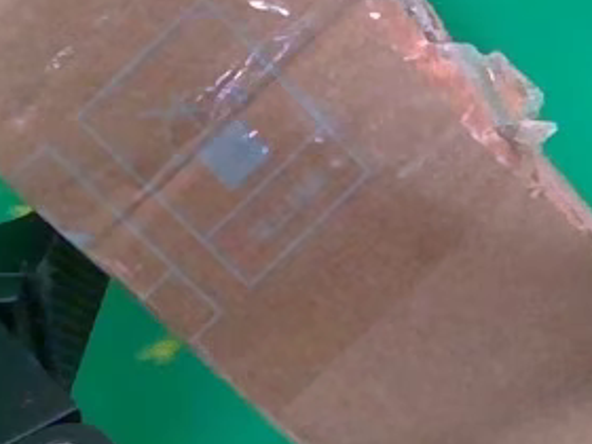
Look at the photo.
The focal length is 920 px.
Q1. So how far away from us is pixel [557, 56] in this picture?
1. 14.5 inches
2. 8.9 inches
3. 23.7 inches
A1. 1

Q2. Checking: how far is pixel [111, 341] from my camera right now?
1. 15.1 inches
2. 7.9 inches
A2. 1

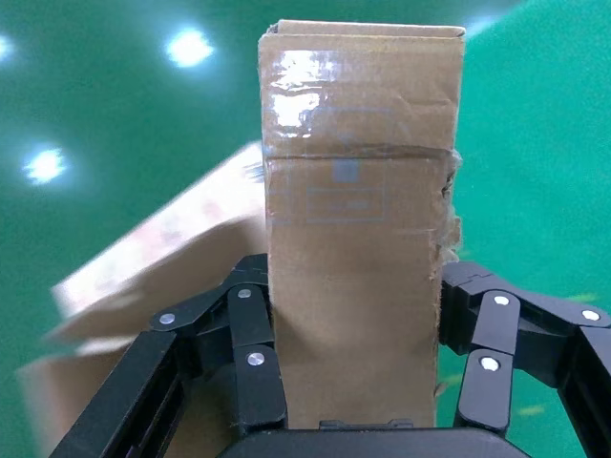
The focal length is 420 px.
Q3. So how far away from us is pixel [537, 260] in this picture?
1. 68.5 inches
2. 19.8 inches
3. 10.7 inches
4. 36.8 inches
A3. 2

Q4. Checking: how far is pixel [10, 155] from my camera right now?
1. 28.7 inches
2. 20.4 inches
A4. 1

